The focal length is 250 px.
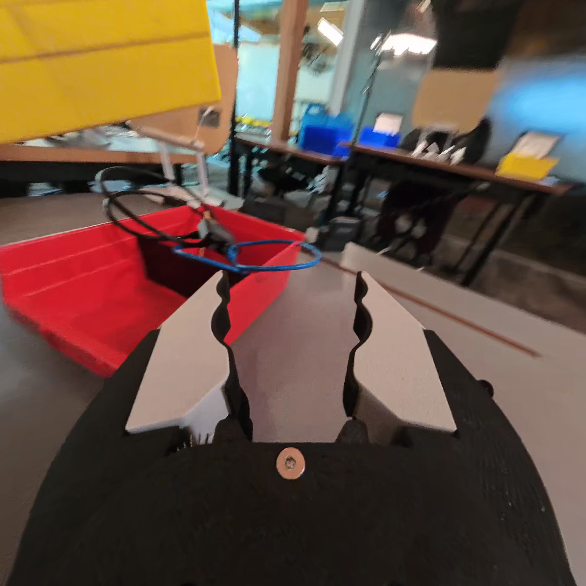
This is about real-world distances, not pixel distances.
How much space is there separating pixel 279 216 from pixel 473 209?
12.114 feet

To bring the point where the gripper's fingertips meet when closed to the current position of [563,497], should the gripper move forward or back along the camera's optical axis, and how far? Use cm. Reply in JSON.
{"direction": "forward", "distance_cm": 7.9}

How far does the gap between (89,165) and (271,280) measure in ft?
2.304

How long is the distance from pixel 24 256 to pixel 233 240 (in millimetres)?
220

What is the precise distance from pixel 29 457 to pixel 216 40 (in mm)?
5889

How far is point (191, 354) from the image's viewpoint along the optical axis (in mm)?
80

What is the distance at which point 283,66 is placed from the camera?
2483 millimetres

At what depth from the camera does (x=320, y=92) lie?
3796mm

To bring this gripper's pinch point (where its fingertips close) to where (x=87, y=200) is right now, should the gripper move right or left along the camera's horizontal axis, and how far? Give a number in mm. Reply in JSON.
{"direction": "left", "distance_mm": 524}

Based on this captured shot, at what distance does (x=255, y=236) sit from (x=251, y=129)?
480.8cm

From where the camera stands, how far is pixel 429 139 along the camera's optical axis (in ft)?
5.660

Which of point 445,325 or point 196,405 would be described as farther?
point 445,325

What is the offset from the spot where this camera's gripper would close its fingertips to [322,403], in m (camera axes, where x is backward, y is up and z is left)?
(-0.117, -0.134, -0.033)

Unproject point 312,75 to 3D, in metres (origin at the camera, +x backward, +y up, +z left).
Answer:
(-3.773, 3.342, -0.293)

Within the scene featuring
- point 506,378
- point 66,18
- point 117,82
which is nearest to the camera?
point 66,18

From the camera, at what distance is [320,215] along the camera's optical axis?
2.324 meters

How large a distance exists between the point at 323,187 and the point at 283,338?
4.167 meters

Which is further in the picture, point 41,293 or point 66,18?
point 41,293

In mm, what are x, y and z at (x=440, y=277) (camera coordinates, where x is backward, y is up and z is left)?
(-2244, 141, -1350)

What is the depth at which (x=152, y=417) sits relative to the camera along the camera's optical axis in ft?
0.204

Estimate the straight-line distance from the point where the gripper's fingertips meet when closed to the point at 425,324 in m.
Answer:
0.367

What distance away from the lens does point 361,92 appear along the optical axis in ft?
11.005

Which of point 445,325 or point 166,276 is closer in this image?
point 166,276

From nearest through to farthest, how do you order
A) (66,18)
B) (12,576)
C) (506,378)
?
(12,576)
(66,18)
(506,378)

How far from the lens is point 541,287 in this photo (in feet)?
8.121

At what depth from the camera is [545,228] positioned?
290.1cm

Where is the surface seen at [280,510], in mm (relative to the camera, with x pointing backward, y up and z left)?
(-44, -39, 2)
